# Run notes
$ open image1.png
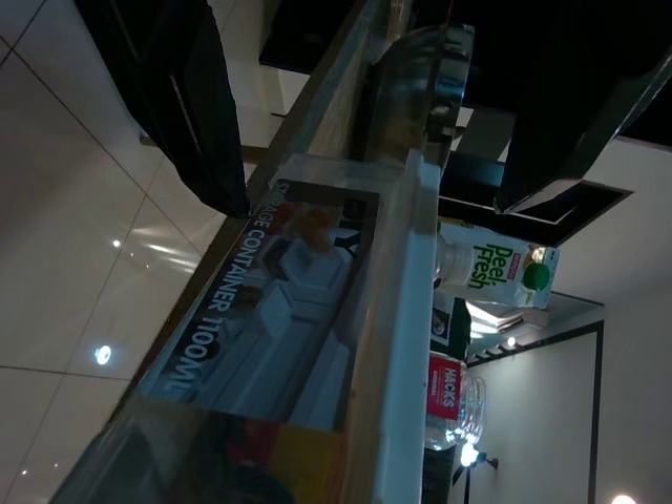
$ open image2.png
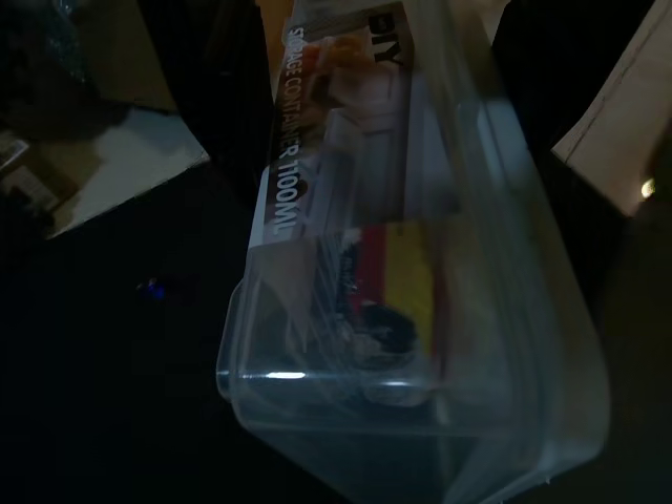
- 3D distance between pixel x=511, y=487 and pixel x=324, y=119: 7.2 cm
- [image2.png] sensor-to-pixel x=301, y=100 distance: 8.8 cm
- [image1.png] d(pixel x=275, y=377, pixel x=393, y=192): 7.2 cm
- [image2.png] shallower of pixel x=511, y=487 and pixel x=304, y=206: Pixel x=511, y=487
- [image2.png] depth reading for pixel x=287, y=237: 8.4 cm
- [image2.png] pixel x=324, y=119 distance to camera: 8.6 cm
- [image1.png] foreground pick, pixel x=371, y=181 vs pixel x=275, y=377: Pixel x=275, y=377
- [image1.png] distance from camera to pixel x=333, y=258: 10.8 cm
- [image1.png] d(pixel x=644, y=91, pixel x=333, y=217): 7.5 cm
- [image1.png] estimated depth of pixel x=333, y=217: 12.0 cm
